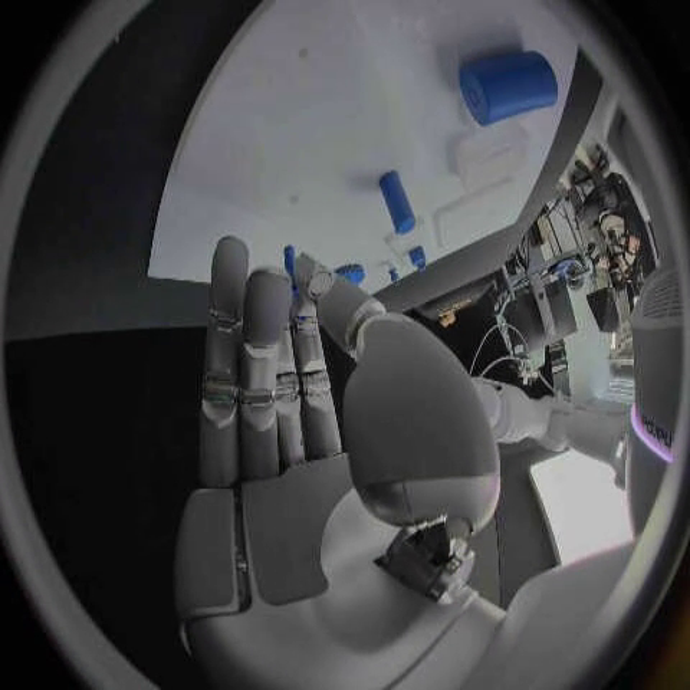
checking depth order, the point at <400, 187> or the point at <450, 233> nearer the camera? -> The point at <400, 187>.
What is the true 3D distance from the point at <476, 237> to the point at <400, 187>? -> ~27cm.
The point at <377, 227> and the point at <426, 186>: which of them is farther from the lens? -> The point at <377, 227>.
Find the distance between the point at <436, 183> and the camera. -> ~15cm.
Give me the depth of the point at <476, 237>. -> ~28cm.
